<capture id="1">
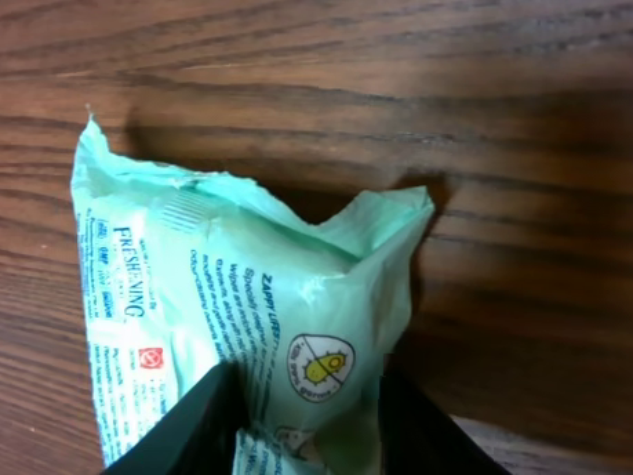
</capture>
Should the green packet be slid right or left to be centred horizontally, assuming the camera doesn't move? right
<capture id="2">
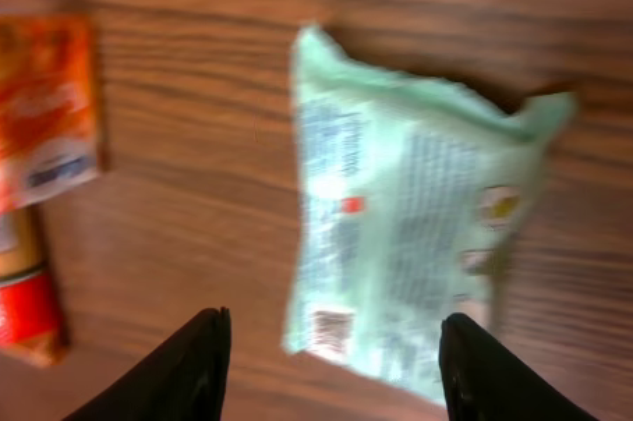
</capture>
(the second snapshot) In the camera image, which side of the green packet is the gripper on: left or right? left
